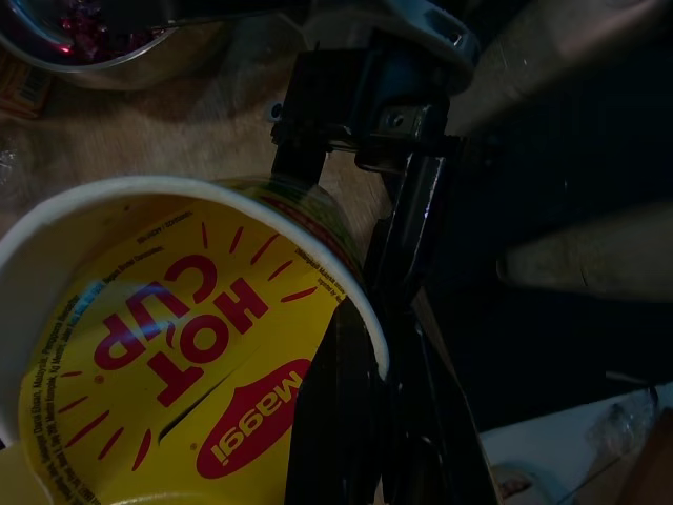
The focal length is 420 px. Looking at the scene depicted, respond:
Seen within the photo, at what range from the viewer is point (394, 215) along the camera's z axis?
0.136 meters

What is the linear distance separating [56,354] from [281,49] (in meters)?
0.258

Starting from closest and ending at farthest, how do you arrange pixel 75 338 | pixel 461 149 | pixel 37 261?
pixel 37 261 < pixel 75 338 < pixel 461 149

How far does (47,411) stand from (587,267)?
0.471 m

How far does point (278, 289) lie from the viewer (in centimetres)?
11.9

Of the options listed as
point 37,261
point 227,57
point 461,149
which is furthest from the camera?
point 227,57

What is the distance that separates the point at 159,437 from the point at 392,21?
5.07 inches

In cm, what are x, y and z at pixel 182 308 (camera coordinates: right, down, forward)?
(-4.2, 1.5, 11.5)

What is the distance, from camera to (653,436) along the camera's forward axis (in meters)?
0.791

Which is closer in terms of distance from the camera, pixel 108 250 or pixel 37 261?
pixel 37 261

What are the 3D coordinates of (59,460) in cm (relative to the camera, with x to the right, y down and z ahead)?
(-6.1, 4.5, 9.1)

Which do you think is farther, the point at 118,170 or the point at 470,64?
the point at 118,170

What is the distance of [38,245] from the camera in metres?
0.072

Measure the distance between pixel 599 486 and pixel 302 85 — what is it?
0.998 meters

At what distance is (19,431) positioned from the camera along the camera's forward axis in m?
0.087

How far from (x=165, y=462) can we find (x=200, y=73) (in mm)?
273

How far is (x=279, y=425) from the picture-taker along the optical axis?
0.111 m

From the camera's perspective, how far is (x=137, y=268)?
0.345 ft

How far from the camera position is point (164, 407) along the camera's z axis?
0.357 ft

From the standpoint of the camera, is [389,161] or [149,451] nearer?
[149,451]

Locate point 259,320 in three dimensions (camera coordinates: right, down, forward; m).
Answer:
(-0.022, 0.019, 0.119)

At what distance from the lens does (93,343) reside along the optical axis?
0.100 metres

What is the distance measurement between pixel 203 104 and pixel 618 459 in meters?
0.969
